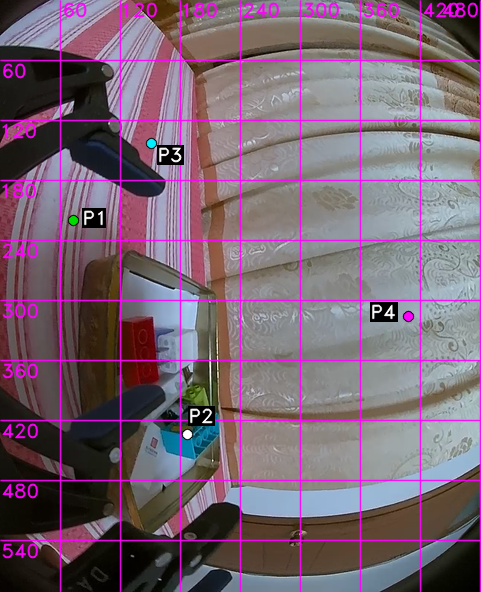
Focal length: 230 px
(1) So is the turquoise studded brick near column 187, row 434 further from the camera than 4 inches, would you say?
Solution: Yes.
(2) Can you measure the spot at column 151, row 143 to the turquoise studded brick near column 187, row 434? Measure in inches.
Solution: 15.4 inches.
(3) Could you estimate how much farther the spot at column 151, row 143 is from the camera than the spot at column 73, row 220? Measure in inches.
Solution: 4.6 inches.
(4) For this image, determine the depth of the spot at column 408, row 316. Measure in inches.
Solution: 11.5 inches.
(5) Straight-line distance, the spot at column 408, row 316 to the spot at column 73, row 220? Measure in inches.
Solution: 18.9 inches.
